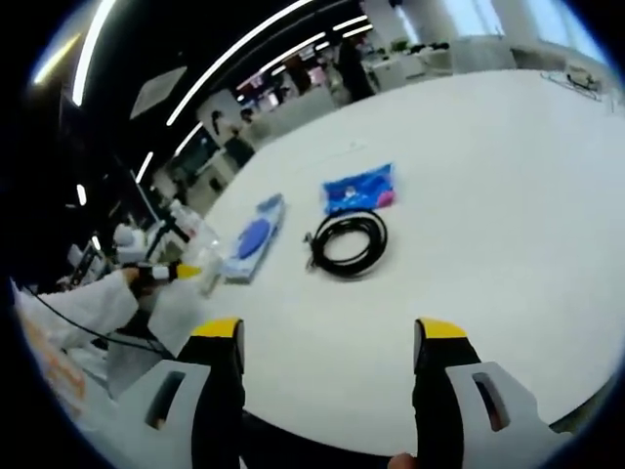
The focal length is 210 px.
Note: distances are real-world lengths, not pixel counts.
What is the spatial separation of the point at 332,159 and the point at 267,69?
11.947 ft

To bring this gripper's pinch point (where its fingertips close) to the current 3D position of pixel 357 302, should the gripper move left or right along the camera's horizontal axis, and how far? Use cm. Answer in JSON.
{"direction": "right", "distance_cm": 2.8}

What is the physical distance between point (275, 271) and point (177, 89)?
4.68 m

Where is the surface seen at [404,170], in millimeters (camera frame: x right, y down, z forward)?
(147, -106, 349)

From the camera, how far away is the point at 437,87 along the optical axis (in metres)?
0.60

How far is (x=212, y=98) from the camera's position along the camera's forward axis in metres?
3.40

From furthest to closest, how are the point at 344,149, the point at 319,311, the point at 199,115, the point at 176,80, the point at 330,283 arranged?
the point at 199,115 > the point at 176,80 > the point at 344,149 > the point at 330,283 > the point at 319,311

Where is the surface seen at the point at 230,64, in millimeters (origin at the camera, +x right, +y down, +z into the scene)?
(-1930, -3384, 2942)

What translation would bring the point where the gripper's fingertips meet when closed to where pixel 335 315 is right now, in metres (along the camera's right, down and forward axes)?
(0.002, 0.047, 0.103)

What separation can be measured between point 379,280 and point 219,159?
4560 mm

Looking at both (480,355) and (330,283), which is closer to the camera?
(480,355)

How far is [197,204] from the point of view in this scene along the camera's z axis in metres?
4.56

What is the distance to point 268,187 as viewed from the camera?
24.88 inches

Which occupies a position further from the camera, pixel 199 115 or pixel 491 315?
pixel 199 115

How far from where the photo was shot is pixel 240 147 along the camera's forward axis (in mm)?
3350

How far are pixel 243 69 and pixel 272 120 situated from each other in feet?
11.33

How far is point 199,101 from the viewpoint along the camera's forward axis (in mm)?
3369

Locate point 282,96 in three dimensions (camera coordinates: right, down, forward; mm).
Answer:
(-764, -2434, 3191)

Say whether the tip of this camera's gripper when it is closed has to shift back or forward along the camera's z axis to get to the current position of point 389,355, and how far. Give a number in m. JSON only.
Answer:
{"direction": "forward", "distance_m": 0.040}

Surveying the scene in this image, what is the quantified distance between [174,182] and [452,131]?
18.723ft

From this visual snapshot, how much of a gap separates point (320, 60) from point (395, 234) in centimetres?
350.3

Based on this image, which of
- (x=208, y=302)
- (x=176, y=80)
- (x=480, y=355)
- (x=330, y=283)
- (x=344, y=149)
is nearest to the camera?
(x=480, y=355)

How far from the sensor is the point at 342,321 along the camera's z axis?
0.22m

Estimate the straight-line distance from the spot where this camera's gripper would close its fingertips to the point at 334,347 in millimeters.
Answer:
105

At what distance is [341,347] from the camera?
0.649ft

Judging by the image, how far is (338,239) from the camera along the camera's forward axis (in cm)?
31.5

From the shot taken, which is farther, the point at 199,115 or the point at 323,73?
the point at 199,115
